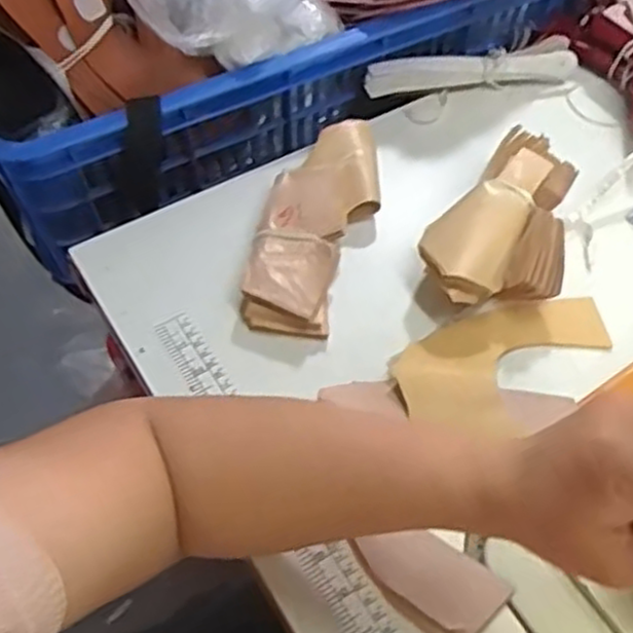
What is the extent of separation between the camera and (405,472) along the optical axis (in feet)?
1.15

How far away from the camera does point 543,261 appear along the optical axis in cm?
52.4

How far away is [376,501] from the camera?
364mm

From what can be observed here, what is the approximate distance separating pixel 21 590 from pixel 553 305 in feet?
1.34

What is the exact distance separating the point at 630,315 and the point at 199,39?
0.39 m

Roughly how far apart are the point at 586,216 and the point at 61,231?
1.419 feet

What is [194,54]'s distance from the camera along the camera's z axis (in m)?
0.61

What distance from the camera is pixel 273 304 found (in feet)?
1.73

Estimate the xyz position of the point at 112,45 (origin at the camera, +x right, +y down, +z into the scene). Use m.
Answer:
(-0.161, -0.214, 0.606)

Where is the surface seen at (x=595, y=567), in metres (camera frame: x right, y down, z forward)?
(0.109, 0.098, 0.291)

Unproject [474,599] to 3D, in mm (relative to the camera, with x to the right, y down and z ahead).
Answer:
(92, 166, 438)

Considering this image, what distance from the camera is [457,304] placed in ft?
1.82

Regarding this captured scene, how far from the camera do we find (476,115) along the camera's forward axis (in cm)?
67.4

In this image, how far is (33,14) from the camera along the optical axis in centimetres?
54.5

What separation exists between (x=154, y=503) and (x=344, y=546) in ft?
0.47

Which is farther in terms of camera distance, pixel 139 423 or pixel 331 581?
pixel 331 581

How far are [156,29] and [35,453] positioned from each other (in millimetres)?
366

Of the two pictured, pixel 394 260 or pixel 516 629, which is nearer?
pixel 516 629

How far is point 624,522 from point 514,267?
265 millimetres

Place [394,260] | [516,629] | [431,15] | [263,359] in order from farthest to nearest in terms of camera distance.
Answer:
[431,15] > [394,260] > [263,359] > [516,629]

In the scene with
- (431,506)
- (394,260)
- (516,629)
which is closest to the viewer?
(431,506)

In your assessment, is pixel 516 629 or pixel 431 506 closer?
pixel 431 506

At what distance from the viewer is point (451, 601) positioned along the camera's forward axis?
0.44 meters
